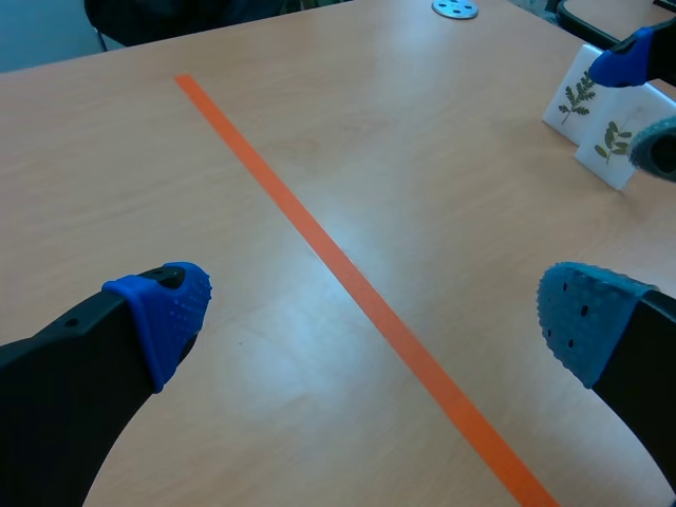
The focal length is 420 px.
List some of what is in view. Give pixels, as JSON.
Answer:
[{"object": "grey disc", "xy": [454, 10]}]

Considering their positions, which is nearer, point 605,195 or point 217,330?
point 217,330

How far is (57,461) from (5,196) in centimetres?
38.1

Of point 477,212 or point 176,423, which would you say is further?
point 477,212

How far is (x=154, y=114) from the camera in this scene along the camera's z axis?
426 millimetres

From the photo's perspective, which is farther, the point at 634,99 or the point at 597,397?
the point at 634,99

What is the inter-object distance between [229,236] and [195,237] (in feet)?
0.090

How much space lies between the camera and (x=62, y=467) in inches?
2.73

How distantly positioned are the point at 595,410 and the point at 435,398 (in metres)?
0.111

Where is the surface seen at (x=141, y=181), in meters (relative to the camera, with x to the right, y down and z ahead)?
(-0.181, -0.073, 0.372)

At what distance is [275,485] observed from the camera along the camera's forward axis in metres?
0.242

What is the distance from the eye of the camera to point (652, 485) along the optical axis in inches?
10.14

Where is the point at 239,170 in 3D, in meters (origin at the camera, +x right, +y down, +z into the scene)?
(-0.096, -0.086, 0.389)

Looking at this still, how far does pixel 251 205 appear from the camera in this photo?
1.197 feet

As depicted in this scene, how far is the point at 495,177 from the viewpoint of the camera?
0.408m

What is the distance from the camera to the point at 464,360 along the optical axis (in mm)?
296

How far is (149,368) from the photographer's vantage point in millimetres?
92

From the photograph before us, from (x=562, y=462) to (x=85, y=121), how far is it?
50.3 centimetres
